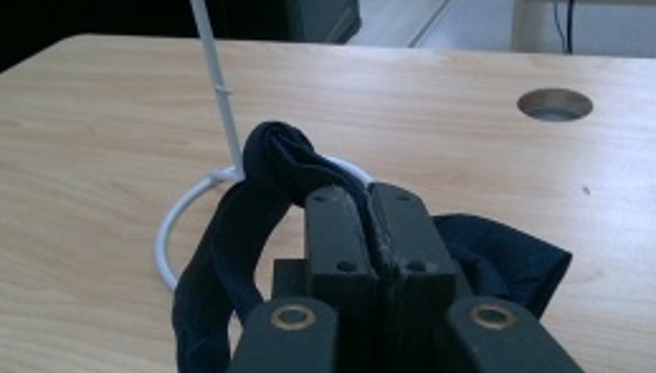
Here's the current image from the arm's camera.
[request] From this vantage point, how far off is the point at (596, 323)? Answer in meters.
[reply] 0.240 meters
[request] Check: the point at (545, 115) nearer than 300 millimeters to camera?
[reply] no
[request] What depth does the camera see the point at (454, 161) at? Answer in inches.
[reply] 13.8 inches
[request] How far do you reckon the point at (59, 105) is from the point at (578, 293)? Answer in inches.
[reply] 17.8 inches
